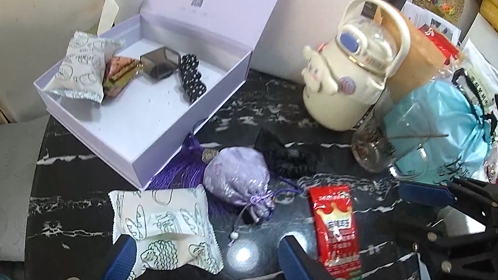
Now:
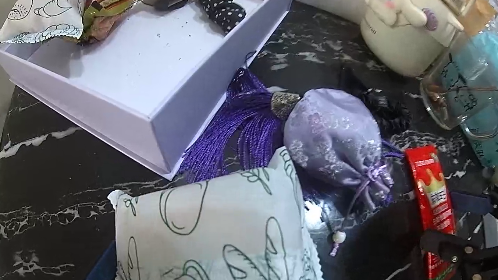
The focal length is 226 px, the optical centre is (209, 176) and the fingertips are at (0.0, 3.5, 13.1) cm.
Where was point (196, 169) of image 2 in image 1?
[157, 187]
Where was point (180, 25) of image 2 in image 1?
[164, 93]
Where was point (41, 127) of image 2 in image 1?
[71, 150]
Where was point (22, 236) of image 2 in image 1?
[52, 213]
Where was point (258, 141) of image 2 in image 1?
[193, 175]
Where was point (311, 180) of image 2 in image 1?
[218, 200]
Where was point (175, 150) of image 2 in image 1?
[146, 177]
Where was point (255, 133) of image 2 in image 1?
[192, 171]
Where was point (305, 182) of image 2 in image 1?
[214, 200]
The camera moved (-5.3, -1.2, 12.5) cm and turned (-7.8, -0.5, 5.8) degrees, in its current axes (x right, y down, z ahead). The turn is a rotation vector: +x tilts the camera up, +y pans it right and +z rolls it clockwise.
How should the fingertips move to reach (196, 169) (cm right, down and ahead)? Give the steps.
Same point in image 1: (157, 187)
Lens distortion: small
With the camera's turn undone = (157, 187) rotated by (7.8, 0.5, -5.8) degrees = (159, 161)
Parallax in x = 159 - 196 = -37 px
Pixels from centre = 159 - 209 = -50 px
Depth = (focal length * move right - pixels from centre * move ahead) / parallax = (226 * (-5.3) - (-50) * 12.5) / (-37) = (-1197.8 - (-625)) / (-37) = -572.8 / (-37) = 15.5 cm
Right of the camera = (x - centre x) * depth / focal length = (196 - 209) * 15.5 / 226 = -0.9 cm
Down from the camera = (y - centre y) * depth / focal length = (169 - 176) * 15.5 / 226 = -0.5 cm
Offset = (right, down, depth) - fingertips = (-0.9, -0.5, 15.5) - (0.0, 3.5, 13.1) = (-0.9, -4.0, 2.4) cm
Between the fingers? no
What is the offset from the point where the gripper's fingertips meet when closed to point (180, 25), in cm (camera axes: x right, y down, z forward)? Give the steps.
Same point in image 1: (164, 93)
Lens distortion: too large to triangulate
Estimated depth ~ 20.0 cm
Right of the camera ~ -3.1 cm
Down from the camera ~ -16.1 cm
Offset = (right, down, depth) - fingertips = (-3.1, -16.1, 20.0) - (0.0, 3.5, 13.1) = (-3.1, -19.6, 6.9) cm
Between the fingers? no
